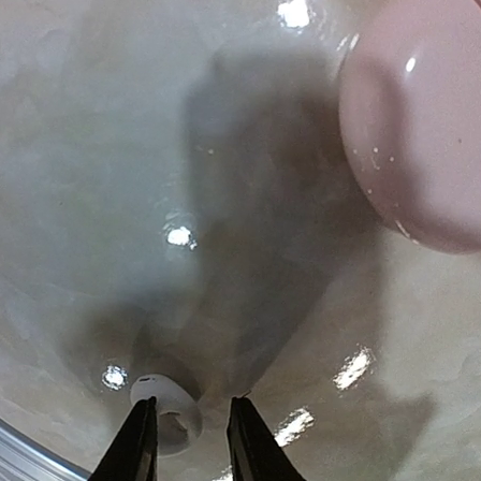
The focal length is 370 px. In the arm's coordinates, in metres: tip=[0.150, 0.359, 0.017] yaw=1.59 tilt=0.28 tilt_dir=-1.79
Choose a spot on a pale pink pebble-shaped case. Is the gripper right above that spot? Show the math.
Pale pink pebble-shaped case: at (436, 106)
Spot straight below the gripper: (197, 403)
Offset right in the picture ≈ 0.042 m
Offset up in the picture ≈ 0.082 m
Picture right, in the arm's axes = (cos(yaw), sin(yaw)) = (cos(1.59), sin(1.59)) = (-0.019, 1.000)
Picture up, in the arm's axes = (-sin(yaw), cos(yaw)) = (-1.000, -0.019)
Move = offset right × picture right + offset up × picture up = 0.042 × (-0.019, 1.000) + 0.082 × (-1.000, -0.019) = (-0.083, 0.040) m
Target = tip + move = (0.150, 0.359) + (-0.083, 0.040) = (0.067, 0.399) m
Length of the move = √((-0.083)² + 0.040²) = 0.092 m
Lined up (within 0.02 m)? 0.092 ≥ 0.02, so no
